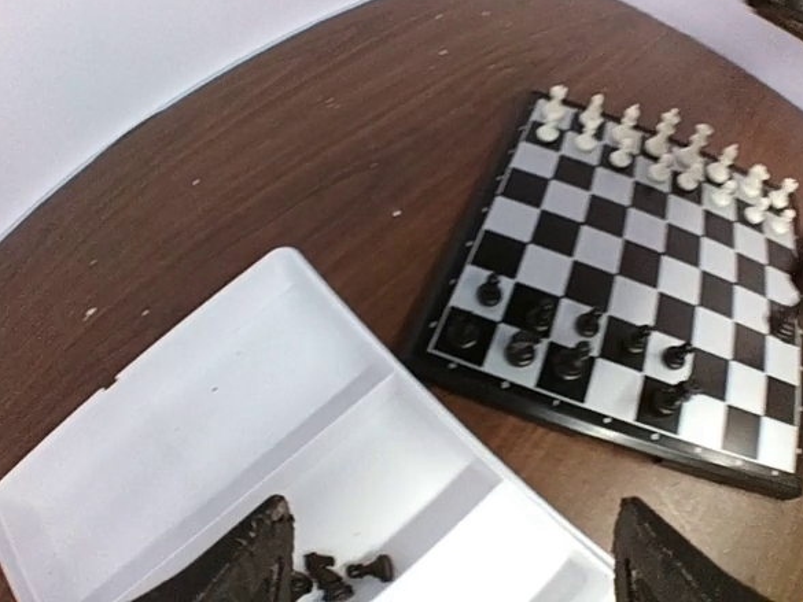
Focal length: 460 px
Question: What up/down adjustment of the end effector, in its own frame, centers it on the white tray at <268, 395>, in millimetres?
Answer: Shift 80 mm down.

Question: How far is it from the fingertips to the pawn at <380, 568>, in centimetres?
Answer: It's 15.1 cm.

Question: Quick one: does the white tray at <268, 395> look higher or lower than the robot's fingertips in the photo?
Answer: The white tray at <268, 395> is higher in the photo.

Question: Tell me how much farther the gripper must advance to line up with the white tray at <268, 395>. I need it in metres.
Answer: About 0.144 m.

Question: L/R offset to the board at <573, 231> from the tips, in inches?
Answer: I'd say 3.2 in right.

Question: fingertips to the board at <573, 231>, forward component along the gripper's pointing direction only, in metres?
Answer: Approximately 0.238 m.

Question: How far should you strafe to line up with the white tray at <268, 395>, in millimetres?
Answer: That's 112 mm left.

